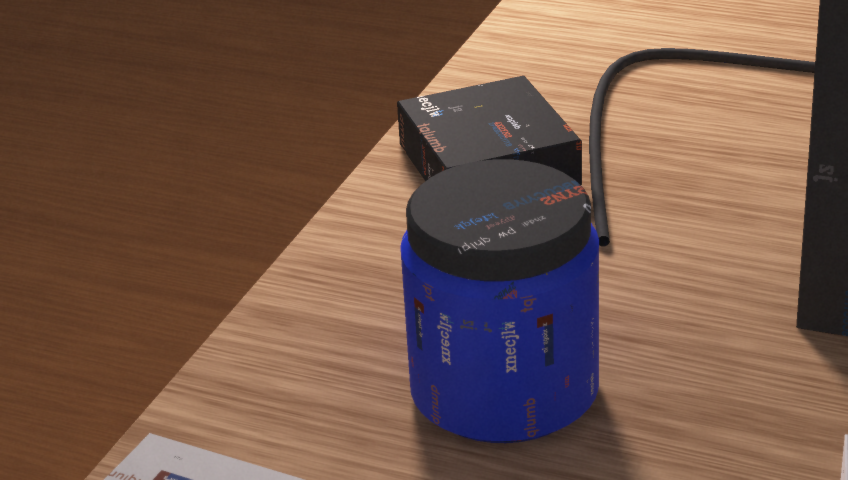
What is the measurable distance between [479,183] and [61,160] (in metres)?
2.01

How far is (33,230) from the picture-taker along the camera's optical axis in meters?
2.52

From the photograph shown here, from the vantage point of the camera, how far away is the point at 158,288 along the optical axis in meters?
2.38

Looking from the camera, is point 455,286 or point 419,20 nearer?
point 455,286

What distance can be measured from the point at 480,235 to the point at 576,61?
367mm

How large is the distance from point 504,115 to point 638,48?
0.16m

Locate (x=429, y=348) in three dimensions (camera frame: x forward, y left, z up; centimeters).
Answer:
(75.1, -0.2, -4.6)

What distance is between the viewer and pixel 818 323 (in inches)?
32.35

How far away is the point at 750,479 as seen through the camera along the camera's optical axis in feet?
2.43

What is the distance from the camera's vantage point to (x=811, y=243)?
80.1 centimetres

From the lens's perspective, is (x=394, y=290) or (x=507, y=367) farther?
(x=394, y=290)

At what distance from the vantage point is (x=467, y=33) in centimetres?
298.3

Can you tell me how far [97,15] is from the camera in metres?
3.12

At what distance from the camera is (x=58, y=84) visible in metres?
2.90

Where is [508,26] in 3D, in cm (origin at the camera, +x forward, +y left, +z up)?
(111.5, -5.3, 13.3)

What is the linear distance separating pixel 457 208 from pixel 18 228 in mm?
1876

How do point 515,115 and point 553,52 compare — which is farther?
point 553,52
